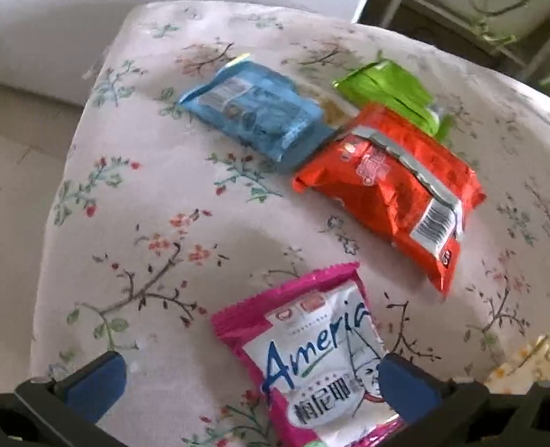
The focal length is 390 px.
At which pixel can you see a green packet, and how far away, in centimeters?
[390, 85], 26.1 centimeters

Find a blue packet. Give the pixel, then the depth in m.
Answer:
(258, 115), 0.202 m

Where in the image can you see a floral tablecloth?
(205,204)

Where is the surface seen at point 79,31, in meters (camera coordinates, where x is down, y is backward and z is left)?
(-0.235, -0.386, 0.226)

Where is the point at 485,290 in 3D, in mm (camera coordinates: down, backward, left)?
(37, -209, -127)

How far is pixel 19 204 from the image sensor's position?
0.455m

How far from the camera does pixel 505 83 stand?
35.4cm

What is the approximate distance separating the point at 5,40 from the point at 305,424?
591mm

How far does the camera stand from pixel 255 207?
19.8 cm

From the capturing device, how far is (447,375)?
0.178 meters

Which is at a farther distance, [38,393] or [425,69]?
[425,69]

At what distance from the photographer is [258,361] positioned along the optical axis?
5.85 inches

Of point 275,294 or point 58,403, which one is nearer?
point 58,403

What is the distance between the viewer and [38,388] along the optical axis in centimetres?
7.8

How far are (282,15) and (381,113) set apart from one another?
0.155 metres

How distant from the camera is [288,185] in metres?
0.210

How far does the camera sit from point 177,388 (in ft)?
0.488

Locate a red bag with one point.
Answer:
(394, 188)

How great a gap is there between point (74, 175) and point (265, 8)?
0.221 meters

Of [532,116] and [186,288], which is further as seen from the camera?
[532,116]

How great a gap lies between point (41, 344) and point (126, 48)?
202mm
